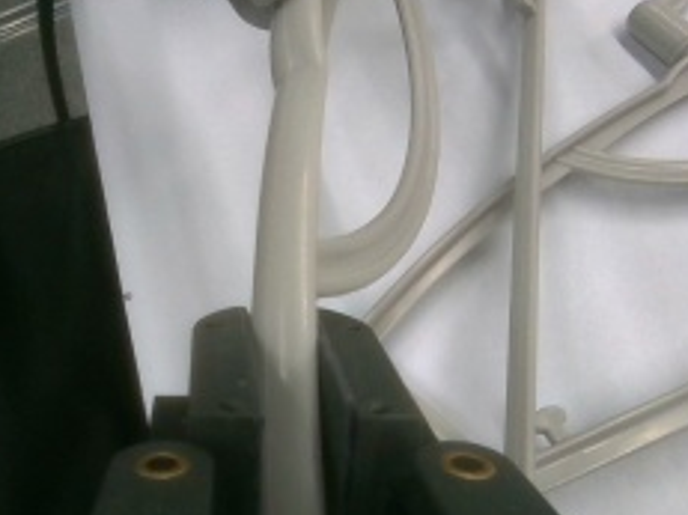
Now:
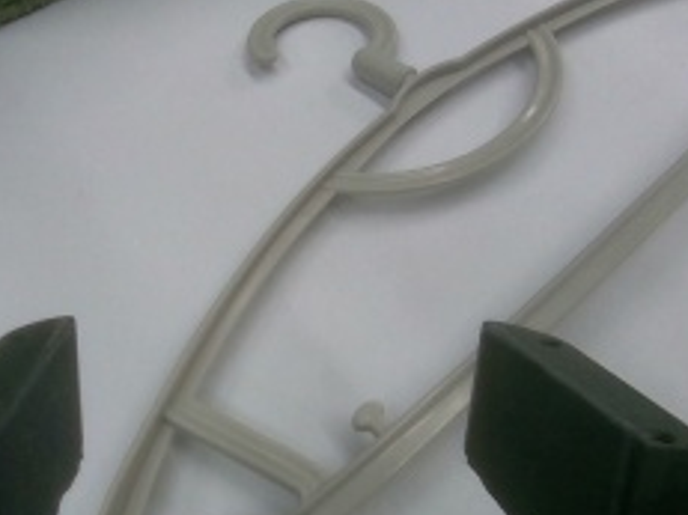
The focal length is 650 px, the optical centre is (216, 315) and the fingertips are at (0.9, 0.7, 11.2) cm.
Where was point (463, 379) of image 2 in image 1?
[662, 410]
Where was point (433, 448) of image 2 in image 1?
[609, 470]
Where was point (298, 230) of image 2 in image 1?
[516, 205]
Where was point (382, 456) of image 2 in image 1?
[553, 465]
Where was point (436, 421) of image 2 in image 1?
[619, 446]
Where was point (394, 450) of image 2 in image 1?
[567, 463]
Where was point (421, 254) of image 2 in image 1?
[651, 259]
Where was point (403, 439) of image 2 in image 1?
[580, 454]
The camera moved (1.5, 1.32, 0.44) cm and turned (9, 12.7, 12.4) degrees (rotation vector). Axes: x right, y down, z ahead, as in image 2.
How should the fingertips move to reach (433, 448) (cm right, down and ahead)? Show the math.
Same point in image 1: (609, 470)
Lens distortion: small
Corrected for the turn = (609, 470) rotated by (-9, -12.7, -12.4) degrees = (476, 490)
Shift in x = 476 - 433 = 43 px
Pixels from centre = 476 - 216 = 260 px
Depth = (focal length × move right - pixels from centre × move ahead) / shift = (650 × 1.5 - 260 × 0.44) / 43 = (975 - 114.4) / 43 = 860.6 / 43 = 20.0 cm
Right of the camera = (x - centre x) × depth / focal length = (433 - 216) × 20.0 / 650 = 6.7 cm
Down from the camera = (y - centre y) × depth / focal length = (448 - 315) × 20.0 / 650 = 4.1 cm
From the fingertips = (right, down, depth) - fingertips = (6.7, 4.1, 20.0) - (0.9, 0.7, 11.2) = (5.8, 3.4, 8.8) cm
If I closed now, would that point be between the fingertips? no
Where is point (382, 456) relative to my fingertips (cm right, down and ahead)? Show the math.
Same point in image 1: (553, 465)
Lens distortion: small
Corrected for the turn = (553, 465) rotated by (-9, -12.7, -12.4) degrees = (429, 499)
Shift in x = 429 - 382 = 47 px
Pixels from centre = 429 - 216 = 213 px
Depth = (focal length × move right - pixels from centre × move ahead) / shift = (650 × 1.5 - 213 × 0.44) / 47 = (975 - 93.72) / 47 = 881.28 / 47 = 18.8 cm
Right of the camera = (x - centre x) × depth / focal length = (382 - 216) × 18.8 / 650 = 4.8 cm
Down from the camera = (y - centre y) × depth / focal length = (456 - 315) × 18.8 / 650 = 4.1 cm
From the fingertips = (right, down, depth) - fingertips = (4.8, 4.1, 18.8) - (0.9, 0.7, 11.2) = (3.9, 3.4, 7.6) cm
If I closed now, would that point be between the fingertips? no
